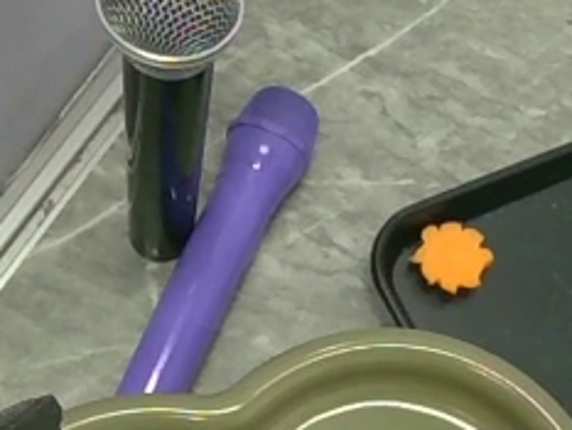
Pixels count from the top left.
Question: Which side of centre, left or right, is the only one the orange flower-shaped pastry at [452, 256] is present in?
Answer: Right.

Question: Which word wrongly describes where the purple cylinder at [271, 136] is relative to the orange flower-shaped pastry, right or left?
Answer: Right.

